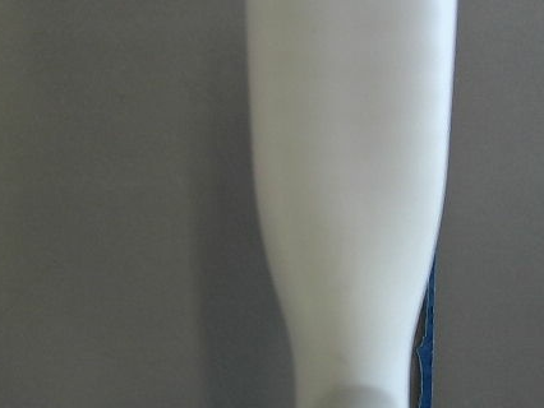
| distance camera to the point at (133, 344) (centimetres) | 34.2 |
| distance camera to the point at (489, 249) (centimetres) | 32.3 |
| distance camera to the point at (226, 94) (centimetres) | 30.9 |
